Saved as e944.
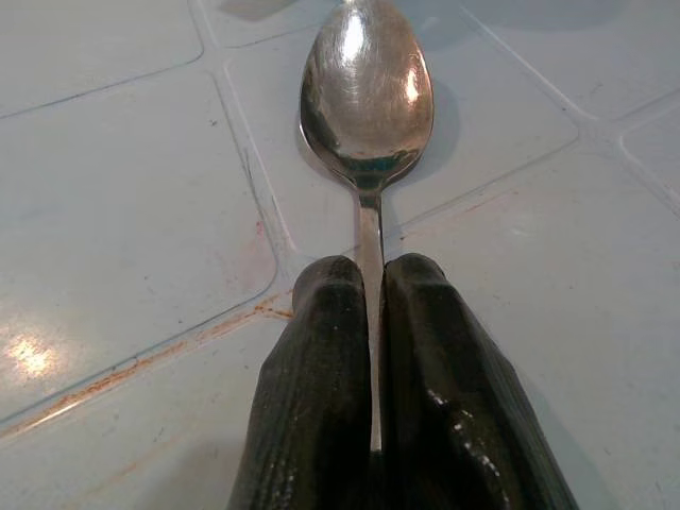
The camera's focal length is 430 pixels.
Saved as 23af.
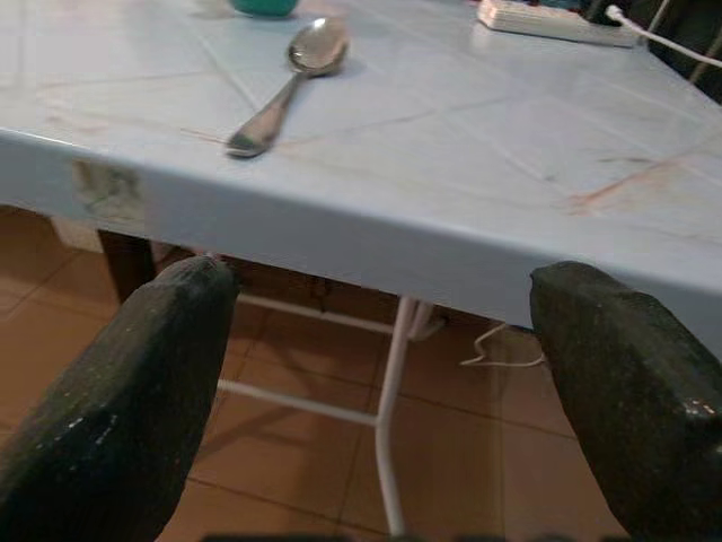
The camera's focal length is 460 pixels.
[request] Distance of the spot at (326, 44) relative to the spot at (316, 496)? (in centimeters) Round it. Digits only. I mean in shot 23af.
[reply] 76
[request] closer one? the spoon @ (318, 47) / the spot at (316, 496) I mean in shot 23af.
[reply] spoon @ (318, 47)
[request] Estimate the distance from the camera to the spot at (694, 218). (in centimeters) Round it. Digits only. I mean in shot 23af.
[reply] 21
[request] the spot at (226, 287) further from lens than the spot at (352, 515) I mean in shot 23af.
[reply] nope
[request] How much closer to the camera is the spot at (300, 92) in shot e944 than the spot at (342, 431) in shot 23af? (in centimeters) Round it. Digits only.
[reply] 76
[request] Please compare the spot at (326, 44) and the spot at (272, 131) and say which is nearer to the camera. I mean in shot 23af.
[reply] spot at (272, 131)
